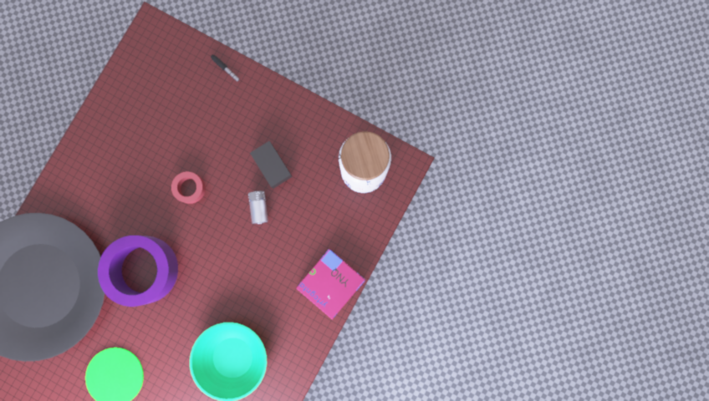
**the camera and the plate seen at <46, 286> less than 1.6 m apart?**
Yes

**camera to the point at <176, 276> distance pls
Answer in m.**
Approx. 0.908 m

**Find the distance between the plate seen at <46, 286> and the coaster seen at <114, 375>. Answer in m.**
Approx. 0.184 m

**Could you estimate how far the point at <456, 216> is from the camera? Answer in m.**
Approx. 1.527 m

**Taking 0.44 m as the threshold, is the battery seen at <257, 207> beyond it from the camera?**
Yes

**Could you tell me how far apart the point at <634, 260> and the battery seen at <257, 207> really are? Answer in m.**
Approx. 1.119 m

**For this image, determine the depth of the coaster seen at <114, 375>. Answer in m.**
Approx. 0.893 m

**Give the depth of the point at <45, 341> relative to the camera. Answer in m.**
Approx. 0.890 m

